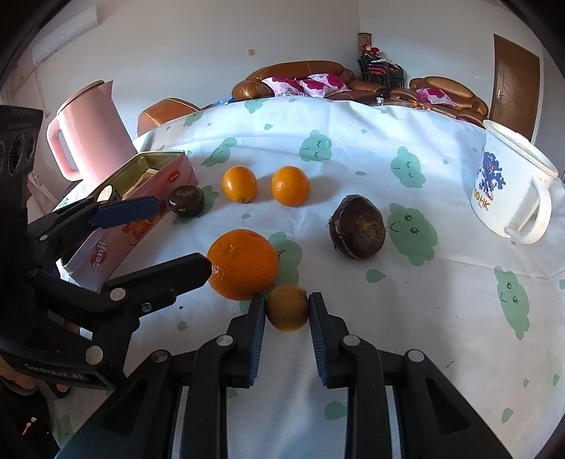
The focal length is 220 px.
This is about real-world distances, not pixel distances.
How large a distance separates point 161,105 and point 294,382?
63.28 inches

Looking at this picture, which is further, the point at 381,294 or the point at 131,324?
the point at 381,294

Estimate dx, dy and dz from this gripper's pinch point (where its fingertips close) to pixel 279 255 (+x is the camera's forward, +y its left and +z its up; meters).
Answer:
(0.034, 0.005, 0.028)

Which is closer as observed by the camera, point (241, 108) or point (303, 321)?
point (303, 321)

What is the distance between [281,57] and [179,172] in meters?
3.135

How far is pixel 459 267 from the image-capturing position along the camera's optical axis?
0.128m

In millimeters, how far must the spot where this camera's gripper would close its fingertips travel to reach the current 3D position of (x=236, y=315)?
35

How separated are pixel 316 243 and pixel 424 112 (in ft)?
0.858

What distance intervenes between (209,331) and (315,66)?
3.393 meters

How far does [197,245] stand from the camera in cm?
18.3

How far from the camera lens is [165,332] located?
0.129 metres

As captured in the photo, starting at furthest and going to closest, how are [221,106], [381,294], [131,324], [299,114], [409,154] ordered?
[221,106], [299,114], [409,154], [381,294], [131,324]

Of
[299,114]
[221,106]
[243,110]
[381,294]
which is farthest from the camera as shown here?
[221,106]

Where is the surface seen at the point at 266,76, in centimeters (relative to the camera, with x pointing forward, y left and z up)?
(202.5, 22.1, 200.3)

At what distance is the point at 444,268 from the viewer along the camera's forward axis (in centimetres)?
13.1

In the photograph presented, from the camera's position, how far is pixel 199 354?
0.223 ft

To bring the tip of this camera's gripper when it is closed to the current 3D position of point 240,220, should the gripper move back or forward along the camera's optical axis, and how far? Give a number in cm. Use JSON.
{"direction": "forward", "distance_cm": 6.8}

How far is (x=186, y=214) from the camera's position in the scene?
0.206 meters

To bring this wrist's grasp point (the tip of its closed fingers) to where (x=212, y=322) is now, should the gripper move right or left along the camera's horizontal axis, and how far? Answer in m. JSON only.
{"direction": "left", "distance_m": 0.050}

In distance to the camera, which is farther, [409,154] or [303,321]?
[409,154]

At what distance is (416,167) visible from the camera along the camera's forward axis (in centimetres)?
22.2

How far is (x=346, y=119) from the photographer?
25.1 cm

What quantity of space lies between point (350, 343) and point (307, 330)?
49 mm

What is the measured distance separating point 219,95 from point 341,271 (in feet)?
9.101

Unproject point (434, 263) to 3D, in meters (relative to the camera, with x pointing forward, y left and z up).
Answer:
(0.135, -0.113, -0.015)

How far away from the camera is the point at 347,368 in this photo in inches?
2.62

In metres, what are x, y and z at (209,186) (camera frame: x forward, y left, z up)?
(0.249, 0.093, 0.069)
